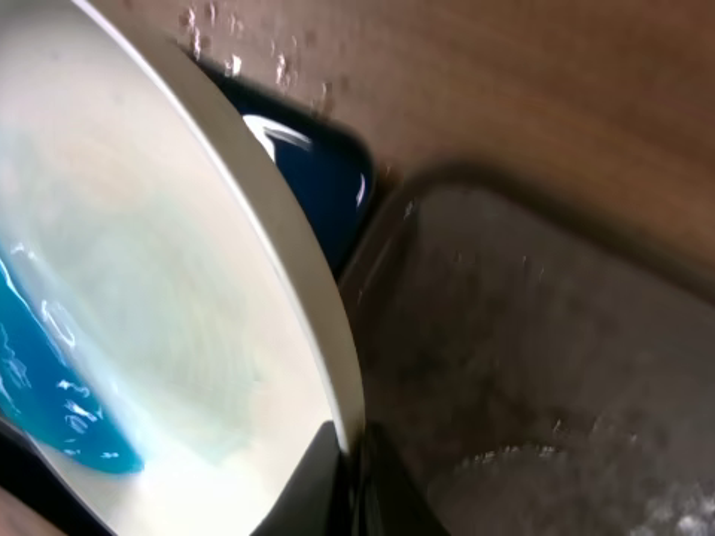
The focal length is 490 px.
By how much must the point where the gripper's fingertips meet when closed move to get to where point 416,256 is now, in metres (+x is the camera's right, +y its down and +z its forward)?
(0.033, -0.041, 0.167)

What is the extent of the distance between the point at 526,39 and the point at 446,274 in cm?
13.1

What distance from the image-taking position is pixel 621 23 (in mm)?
245

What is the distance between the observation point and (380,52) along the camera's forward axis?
265mm

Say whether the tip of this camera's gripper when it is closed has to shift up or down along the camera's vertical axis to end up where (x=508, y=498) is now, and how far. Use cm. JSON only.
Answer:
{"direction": "down", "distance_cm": 8.9}

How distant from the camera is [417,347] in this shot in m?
0.264

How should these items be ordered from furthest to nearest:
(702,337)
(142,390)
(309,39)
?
(309,39) > (702,337) > (142,390)

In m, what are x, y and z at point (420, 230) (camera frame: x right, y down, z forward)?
(0.034, -0.020, 0.261)

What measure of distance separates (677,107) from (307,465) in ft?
0.864

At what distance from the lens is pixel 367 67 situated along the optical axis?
10.48 inches

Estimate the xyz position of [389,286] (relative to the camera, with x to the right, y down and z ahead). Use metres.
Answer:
(0.018, 0.010, 0.265)

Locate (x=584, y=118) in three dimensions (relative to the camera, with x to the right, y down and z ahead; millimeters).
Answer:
(117, -77, 249)

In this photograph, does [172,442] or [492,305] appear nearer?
[172,442]

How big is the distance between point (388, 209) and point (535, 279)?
0.086m

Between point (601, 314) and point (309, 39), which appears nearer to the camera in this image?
point (601, 314)

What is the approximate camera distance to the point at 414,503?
62mm

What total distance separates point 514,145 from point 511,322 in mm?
94

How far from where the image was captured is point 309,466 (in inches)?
2.84

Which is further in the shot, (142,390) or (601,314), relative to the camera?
(601,314)

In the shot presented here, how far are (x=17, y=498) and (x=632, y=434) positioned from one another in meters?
0.363

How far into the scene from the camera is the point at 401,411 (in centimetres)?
26.7

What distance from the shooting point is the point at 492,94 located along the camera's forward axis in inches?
10.08

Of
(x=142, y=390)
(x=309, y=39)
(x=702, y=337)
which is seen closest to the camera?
(x=142, y=390)

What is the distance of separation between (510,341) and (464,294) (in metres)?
0.035

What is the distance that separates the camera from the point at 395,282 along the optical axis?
26.4 cm

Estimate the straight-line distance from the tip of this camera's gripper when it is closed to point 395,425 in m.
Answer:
0.182

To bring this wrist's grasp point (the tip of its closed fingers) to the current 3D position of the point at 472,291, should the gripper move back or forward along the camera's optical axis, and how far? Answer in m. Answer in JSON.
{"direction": "forward", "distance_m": 0.163}
